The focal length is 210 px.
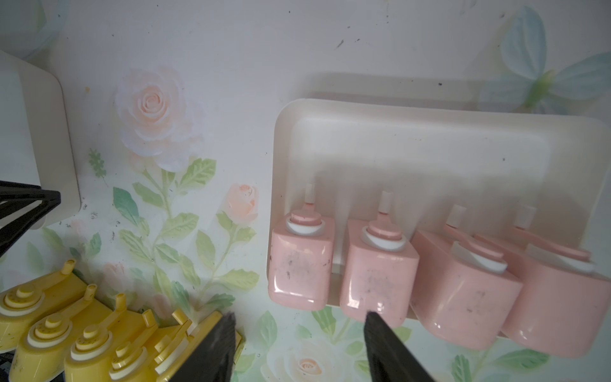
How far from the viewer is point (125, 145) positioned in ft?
0.892

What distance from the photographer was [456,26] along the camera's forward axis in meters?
0.200

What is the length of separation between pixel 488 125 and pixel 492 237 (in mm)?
105

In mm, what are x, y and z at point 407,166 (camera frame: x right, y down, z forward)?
(114, -32, 226)

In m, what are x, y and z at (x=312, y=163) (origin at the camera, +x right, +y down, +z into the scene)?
(0.014, -0.037, 0.240)

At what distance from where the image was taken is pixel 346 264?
0.179 m

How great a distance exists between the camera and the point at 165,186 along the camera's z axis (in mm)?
274

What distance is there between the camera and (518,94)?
0.203m

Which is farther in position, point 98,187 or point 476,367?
point 98,187

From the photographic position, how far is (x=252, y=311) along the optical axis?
289 millimetres

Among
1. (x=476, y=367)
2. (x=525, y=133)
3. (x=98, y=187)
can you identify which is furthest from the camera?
(x=98, y=187)

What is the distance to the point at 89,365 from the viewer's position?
0.240 m

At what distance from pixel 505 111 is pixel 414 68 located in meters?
0.095

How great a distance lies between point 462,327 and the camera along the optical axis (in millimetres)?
168

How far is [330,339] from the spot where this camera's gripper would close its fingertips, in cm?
22.3

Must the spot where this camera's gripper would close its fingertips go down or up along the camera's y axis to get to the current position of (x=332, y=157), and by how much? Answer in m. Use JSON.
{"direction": "up", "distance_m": 0.094}

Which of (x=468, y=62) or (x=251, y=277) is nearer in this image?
(x=468, y=62)

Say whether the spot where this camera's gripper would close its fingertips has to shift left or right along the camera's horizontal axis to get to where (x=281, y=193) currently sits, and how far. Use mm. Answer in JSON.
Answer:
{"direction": "left", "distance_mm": 21}

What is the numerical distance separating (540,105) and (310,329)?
333 millimetres

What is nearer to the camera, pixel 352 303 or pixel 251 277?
pixel 352 303

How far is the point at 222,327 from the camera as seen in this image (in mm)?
83

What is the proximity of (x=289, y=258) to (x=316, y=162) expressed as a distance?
10.7 centimetres

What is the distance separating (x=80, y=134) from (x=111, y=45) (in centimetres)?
11.3

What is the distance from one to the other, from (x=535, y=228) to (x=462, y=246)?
110 mm

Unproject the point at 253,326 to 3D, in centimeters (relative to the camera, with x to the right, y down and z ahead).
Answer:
(-6.3, 16.3, 29.3)

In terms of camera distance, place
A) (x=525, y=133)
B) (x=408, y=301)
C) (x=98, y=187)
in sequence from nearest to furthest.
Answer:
(x=408, y=301), (x=525, y=133), (x=98, y=187)

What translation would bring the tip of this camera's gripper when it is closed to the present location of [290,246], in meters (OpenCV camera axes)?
(-0.009, -0.014, 0.082)
